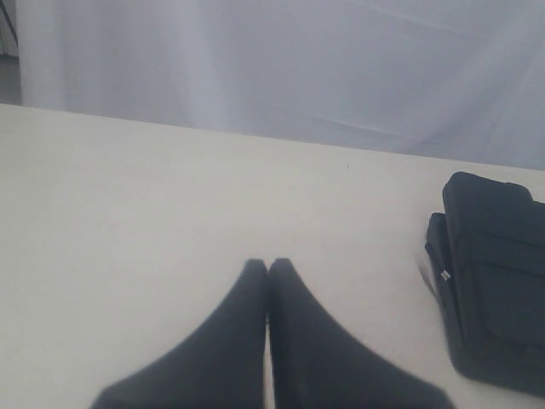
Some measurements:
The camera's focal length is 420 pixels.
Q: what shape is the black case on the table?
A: boxy with rounded corners
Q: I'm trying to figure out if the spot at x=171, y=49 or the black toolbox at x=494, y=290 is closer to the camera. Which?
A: It looks like the black toolbox at x=494, y=290 is nearer.
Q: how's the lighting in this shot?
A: soft and fairly even
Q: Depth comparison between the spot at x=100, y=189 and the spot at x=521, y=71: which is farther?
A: Looks like the spot at x=521, y=71.
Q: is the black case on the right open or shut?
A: it looks shut.
